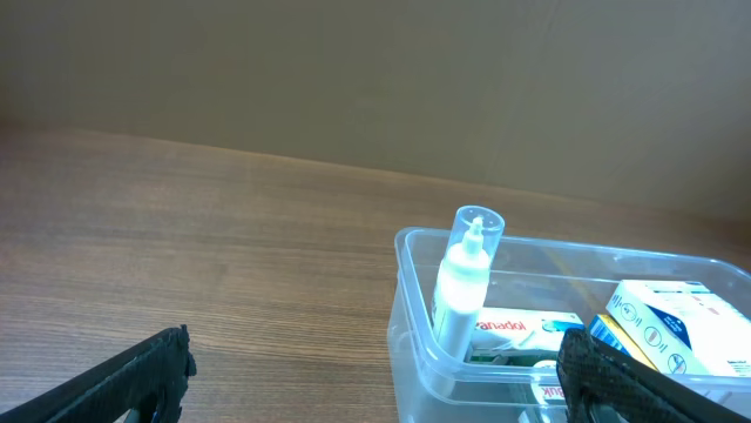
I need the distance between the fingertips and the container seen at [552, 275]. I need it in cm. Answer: 28.6
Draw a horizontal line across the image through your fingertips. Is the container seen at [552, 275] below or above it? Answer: above
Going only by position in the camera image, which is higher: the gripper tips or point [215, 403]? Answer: the gripper tips
